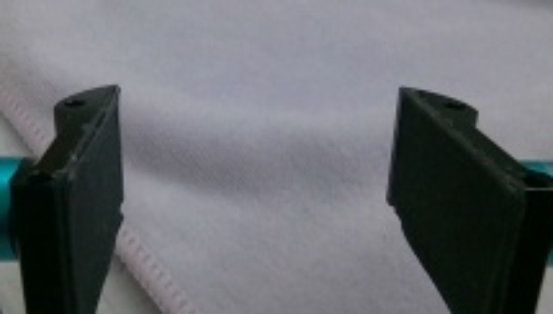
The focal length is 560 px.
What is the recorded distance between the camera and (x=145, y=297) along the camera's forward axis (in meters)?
0.131

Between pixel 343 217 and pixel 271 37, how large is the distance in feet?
0.257

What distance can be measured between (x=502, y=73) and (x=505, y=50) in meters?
0.016

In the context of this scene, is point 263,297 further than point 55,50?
No

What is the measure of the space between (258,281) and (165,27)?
0.104 m

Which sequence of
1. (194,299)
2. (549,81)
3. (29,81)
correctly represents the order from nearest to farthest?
1. (194,299)
2. (29,81)
3. (549,81)

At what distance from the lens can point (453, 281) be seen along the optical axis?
8.7 cm

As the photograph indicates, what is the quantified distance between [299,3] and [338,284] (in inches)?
4.84

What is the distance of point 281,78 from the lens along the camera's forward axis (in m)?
0.190

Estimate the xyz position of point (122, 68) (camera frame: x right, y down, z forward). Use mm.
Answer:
(-49, -28, 172)

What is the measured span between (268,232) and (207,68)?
0.066 meters

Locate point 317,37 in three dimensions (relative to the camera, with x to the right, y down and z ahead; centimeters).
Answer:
(1.5, -4.5, 20.8)

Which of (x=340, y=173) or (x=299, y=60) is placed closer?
(x=340, y=173)

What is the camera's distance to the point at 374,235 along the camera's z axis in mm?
149

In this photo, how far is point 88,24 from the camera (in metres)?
0.182

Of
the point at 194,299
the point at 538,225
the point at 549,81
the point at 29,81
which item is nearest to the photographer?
the point at 538,225

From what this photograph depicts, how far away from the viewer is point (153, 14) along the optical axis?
7.62 inches

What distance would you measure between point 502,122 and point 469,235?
0.131 metres

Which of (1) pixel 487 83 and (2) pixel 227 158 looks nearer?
(2) pixel 227 158

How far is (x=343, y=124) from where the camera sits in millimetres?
178

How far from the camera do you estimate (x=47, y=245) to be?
6.9cm

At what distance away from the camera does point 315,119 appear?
0.583ft

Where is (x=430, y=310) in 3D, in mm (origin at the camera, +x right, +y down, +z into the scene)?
(33, 33, 132)
